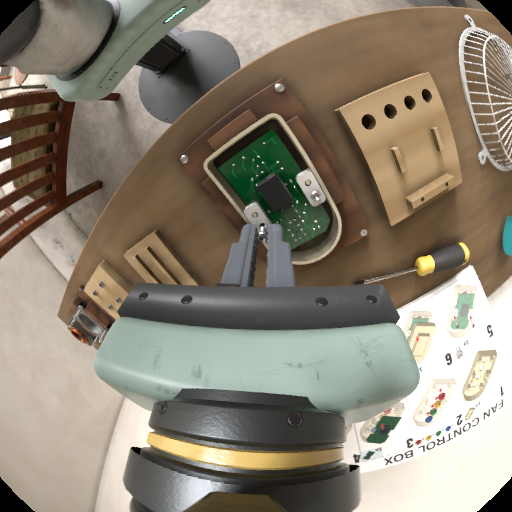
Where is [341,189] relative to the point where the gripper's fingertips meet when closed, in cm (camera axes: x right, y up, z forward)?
(7.0, 4.2, 0.1)

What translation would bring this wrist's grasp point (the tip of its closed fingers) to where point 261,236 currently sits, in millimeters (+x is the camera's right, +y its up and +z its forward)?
(-1, -1, -2)

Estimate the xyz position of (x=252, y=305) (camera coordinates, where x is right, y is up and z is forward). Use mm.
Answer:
(-1, -17, 71)

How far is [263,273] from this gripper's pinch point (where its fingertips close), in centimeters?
10.2

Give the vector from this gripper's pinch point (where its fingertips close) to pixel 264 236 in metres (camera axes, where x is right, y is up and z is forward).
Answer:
(0.001, -0.001, -0.002)

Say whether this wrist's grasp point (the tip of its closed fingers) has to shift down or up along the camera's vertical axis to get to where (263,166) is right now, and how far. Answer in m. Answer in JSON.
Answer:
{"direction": "up", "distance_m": 0.054}

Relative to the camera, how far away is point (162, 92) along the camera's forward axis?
0.545 m

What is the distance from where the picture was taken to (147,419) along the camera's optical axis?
2.315 ft

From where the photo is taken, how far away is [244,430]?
0.098 ft

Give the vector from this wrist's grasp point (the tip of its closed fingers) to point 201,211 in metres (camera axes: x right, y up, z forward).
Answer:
(-0.065, 0.032, 0.051)

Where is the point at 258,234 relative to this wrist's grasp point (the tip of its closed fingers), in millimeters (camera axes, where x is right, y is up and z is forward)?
(-4, 0, -5)

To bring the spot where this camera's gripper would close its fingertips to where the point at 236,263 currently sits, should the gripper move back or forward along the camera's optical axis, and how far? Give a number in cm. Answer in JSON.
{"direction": "back", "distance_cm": 4.9}

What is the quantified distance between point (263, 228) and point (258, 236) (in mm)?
12

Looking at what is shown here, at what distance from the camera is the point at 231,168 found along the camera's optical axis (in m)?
0.153

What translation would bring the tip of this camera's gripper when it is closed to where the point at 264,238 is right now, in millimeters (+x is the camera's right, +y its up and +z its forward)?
(1, -3, -3)

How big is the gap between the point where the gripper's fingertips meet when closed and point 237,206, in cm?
3.4

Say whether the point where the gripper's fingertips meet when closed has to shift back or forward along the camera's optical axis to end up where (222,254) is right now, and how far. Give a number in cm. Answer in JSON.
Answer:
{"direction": "forward", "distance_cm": 8.2}

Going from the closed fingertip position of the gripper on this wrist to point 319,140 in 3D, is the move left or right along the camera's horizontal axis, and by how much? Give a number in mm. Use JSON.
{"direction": "right", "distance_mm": 51}
